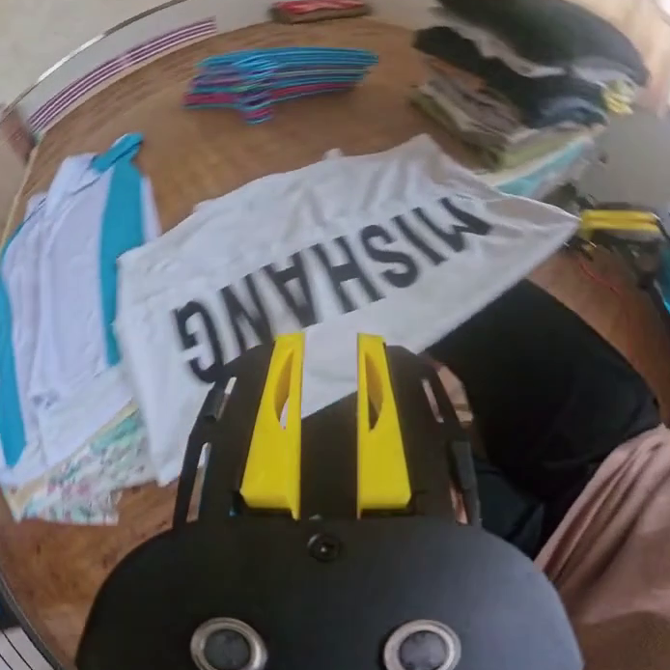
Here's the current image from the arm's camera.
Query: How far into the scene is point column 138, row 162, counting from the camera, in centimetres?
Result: About 43.5 centimetres
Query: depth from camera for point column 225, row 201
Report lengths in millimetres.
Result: About 357 millimetres
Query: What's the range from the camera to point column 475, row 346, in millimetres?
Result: About 295 millimetres
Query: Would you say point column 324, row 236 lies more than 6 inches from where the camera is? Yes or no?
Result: Yes
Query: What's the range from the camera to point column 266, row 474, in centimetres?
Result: About 6.5 centimetres
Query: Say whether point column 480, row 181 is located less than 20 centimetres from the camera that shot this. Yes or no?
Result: No
